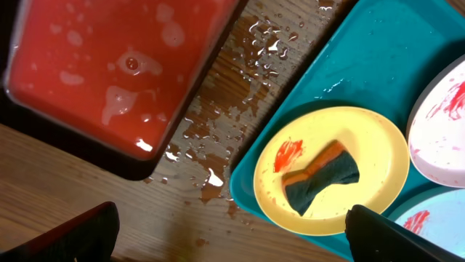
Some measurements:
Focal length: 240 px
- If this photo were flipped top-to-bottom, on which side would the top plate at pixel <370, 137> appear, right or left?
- right
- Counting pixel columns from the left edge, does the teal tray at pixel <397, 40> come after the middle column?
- yes
